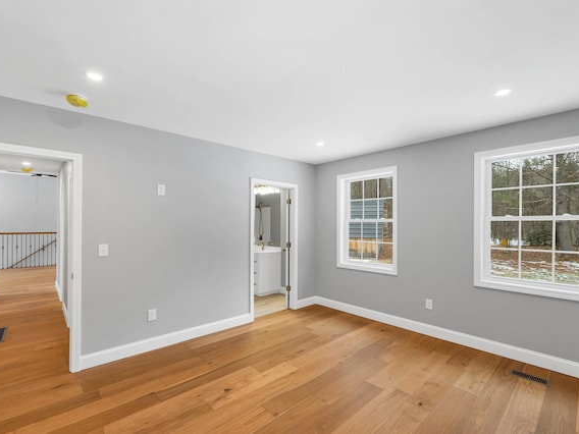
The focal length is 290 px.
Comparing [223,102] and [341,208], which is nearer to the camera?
[223,102]

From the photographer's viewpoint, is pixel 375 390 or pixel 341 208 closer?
pixel 375 390

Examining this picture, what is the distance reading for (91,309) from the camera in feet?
9.88

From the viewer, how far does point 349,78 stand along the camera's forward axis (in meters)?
2.22

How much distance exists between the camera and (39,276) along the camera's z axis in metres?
7.43

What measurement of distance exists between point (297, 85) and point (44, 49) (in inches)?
67.1

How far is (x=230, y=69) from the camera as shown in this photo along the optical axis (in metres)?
2.13

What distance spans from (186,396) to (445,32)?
129 inches

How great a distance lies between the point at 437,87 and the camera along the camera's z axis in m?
2.32

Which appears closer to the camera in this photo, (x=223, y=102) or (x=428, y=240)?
(x=223, y=102)

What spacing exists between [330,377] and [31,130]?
3.65 m

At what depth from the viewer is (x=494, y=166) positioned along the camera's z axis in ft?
10.9

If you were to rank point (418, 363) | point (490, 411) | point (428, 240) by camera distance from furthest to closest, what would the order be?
point (428, 240) → point (418, 363) → point (490, 411)

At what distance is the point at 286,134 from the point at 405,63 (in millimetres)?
1804

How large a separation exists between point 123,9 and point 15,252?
34.9ft

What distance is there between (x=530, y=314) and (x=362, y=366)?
6.04 ft

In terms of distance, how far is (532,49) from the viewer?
1.82 meters

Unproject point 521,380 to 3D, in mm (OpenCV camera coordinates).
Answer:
(2182, 1538, 2639)

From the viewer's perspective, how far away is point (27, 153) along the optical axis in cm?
270

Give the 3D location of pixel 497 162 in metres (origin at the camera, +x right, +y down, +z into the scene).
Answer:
(2.44, -0.64, 3.30)

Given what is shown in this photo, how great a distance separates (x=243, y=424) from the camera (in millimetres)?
2132

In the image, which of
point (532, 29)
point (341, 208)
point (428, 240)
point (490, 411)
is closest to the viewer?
point (532, 29)

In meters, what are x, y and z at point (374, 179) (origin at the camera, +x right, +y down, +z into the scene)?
(1.39, -0.60, 4.62)
